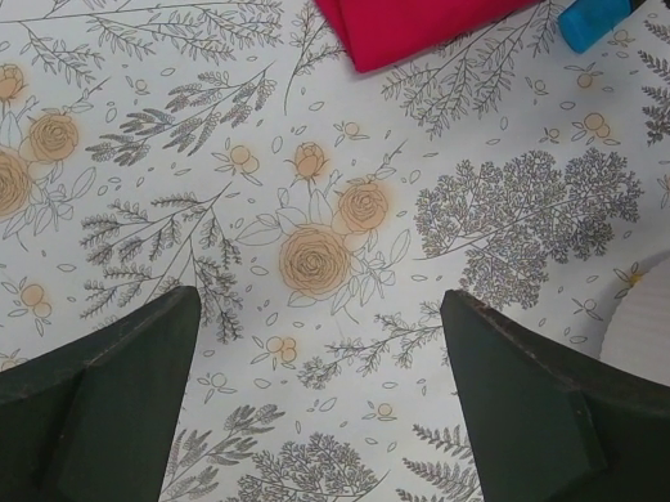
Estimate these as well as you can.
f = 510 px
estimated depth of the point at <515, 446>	96 mm.
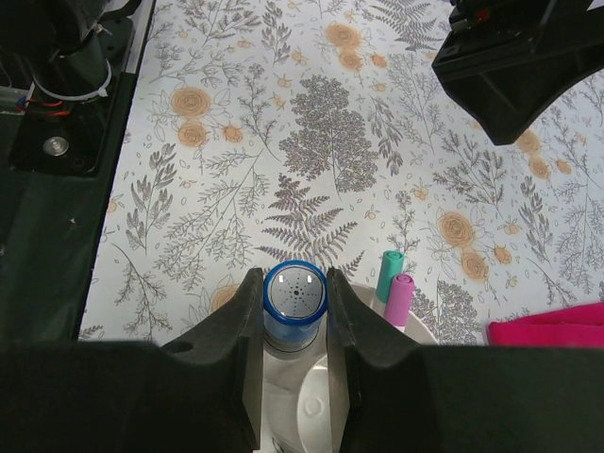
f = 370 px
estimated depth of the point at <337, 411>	103 mm.
